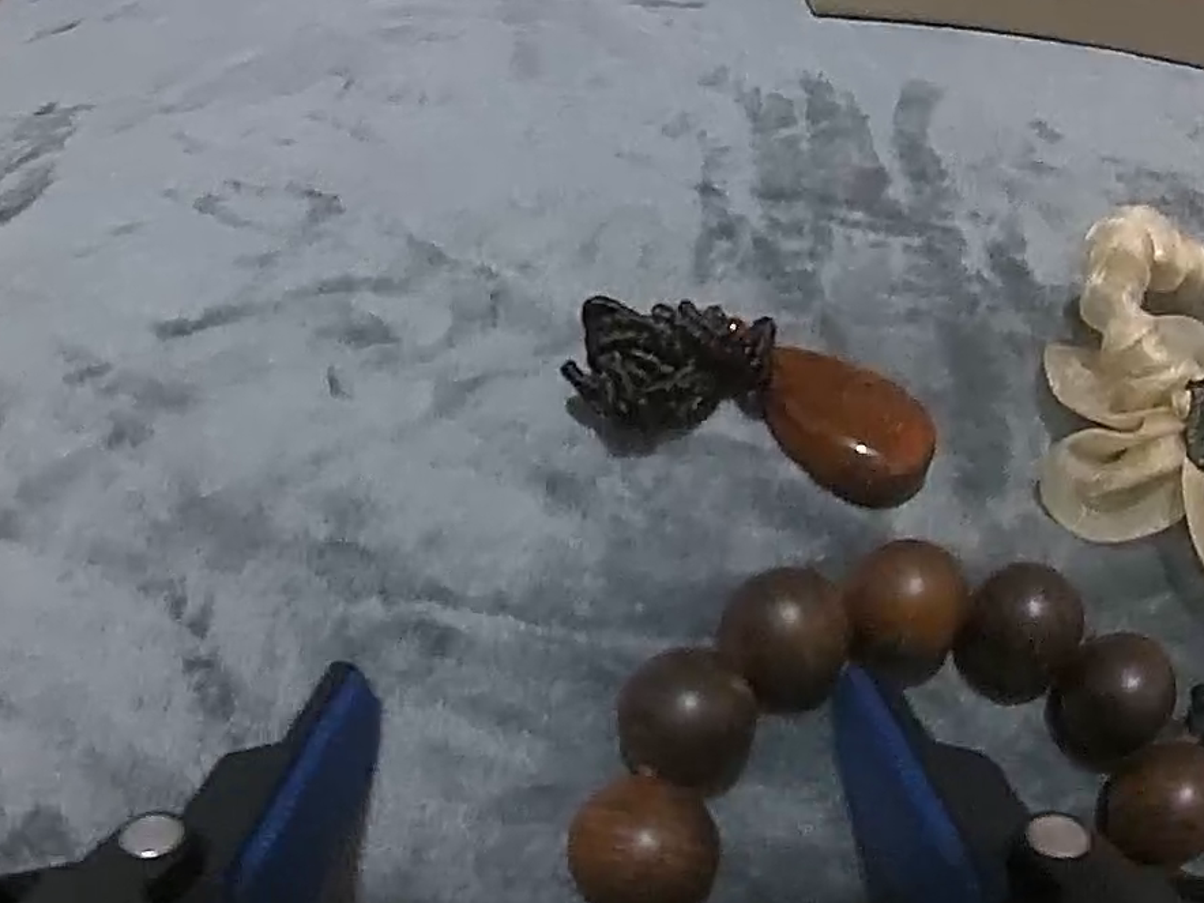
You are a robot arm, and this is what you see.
**For the brown pendant at pixel <858, 435>, is its width over 45 millimeters?**
No.

**Measure the straight-line distance from the cream scrunchie at pixel <1124, 478> to the brown pendant at pixel <858, 435>. Roughly is fine.**
49 millimeters.

